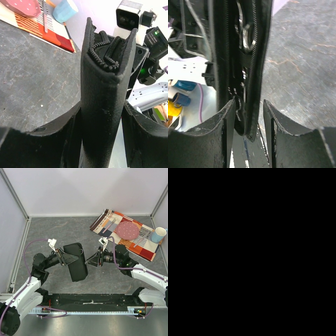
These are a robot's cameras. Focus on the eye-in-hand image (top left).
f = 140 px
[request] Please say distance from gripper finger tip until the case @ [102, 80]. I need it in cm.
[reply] 8.1
